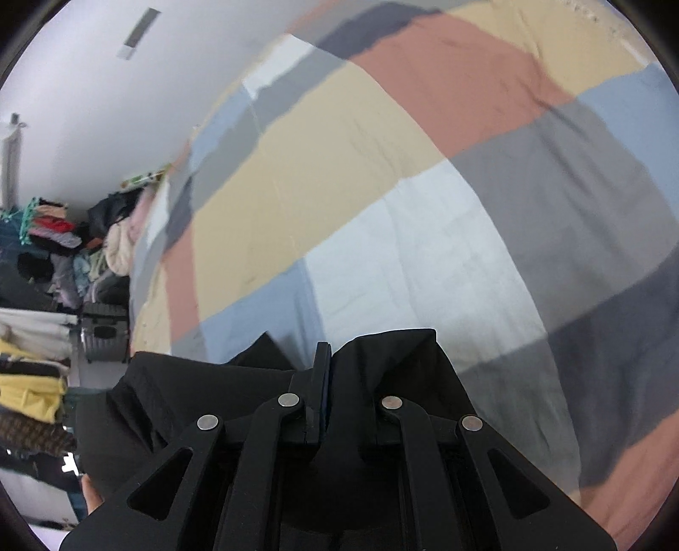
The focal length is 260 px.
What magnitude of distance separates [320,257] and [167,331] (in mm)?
470

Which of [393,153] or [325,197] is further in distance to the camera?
[325,197]

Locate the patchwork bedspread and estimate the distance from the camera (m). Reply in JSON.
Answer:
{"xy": [445, 237], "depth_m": 0.177}

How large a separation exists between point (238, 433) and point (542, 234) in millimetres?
198

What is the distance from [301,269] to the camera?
0.863 feet

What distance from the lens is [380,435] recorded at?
70mm

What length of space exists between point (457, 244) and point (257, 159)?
0.313 metres

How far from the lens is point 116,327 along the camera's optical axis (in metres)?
1.353

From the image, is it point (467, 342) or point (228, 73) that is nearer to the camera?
point (467, 342)

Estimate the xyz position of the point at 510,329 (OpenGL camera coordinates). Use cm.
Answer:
(11.3, -3.1, -14.1)

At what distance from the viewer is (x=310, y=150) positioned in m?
0.279

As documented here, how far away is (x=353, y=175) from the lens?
0.235 meters

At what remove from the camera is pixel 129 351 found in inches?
62.19

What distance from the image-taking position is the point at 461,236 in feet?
0.559

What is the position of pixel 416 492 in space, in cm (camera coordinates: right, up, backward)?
(1.8, -4.8, -4.3)

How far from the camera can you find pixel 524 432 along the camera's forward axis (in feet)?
0.395

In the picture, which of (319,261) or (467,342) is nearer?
(467,342)

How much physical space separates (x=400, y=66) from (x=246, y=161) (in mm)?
272
